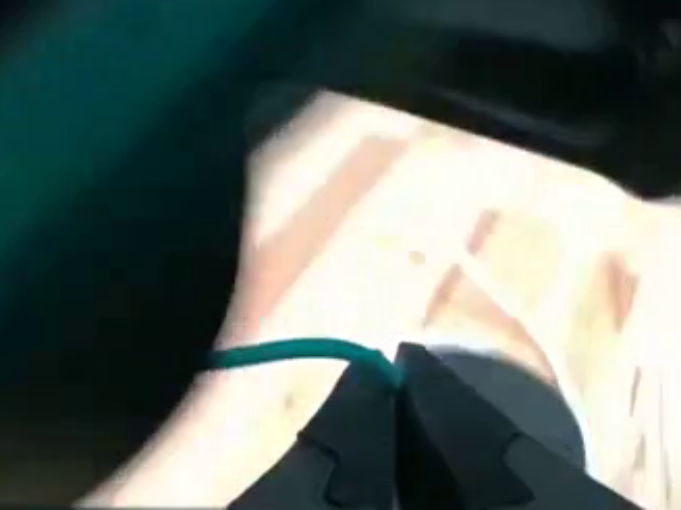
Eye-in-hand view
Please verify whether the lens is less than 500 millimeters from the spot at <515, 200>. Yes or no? yes
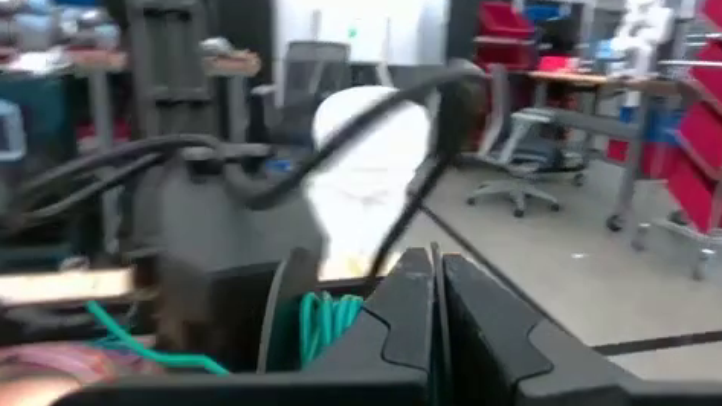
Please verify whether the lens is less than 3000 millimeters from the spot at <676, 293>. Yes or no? yes
